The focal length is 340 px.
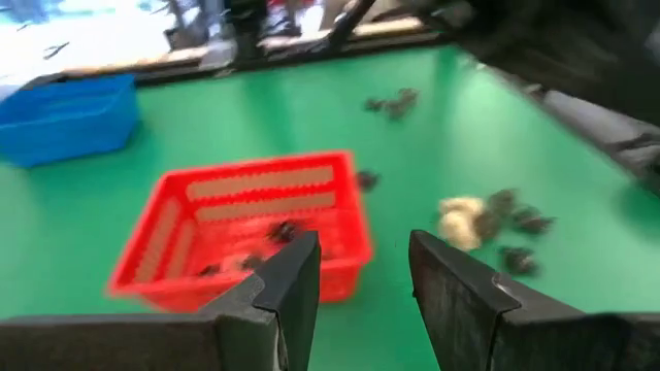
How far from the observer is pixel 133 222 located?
312 millimetres

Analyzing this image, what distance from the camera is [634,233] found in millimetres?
261

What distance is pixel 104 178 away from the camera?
1.211 feet

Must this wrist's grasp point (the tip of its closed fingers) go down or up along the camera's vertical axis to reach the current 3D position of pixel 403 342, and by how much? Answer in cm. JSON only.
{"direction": "down", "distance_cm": 7.7}

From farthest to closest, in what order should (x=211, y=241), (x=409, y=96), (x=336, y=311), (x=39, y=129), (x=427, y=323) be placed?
1. (x=409, y=96)
2. (x=39, y=129)
3. (x=211, y=241)
4. (x=336, y=311)
5. (x=427, y=323)

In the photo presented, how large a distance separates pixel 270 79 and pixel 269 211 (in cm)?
34.5

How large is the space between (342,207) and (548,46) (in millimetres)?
176

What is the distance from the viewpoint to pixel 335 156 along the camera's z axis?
0.892 ft

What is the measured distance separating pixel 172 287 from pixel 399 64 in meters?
0.52

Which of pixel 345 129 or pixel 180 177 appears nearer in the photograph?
pixel 180 177

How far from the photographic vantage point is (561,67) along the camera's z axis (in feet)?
0.50

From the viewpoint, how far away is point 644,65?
139 mm

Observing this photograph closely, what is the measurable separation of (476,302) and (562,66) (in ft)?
0.46

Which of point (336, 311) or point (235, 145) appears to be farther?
point (235, 145)

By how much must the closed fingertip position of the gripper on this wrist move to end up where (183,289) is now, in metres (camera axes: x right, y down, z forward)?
(-0.095, 0.038, 0.077)

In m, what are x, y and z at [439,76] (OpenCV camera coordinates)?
(0.169, -0.177, 0.528)

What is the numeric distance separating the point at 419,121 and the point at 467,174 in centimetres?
11.6

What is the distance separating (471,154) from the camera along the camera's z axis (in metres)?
0.36

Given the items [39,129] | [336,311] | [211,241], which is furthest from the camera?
[39,129]

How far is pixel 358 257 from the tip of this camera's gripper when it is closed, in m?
0.09

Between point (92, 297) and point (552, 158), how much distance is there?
43.8 cm

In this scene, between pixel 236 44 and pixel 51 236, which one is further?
pixel 236 44

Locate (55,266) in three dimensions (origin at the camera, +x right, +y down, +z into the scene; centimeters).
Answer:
(-23.1, 6.5, 27.4)

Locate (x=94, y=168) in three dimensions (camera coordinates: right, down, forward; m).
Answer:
(-0.280, -0.023, 0.387)

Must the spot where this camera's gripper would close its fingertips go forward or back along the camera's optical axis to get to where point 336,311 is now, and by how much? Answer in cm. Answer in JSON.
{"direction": "forward", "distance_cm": 11.7}

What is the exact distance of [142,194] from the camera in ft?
1.13

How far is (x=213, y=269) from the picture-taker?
0.26 meters
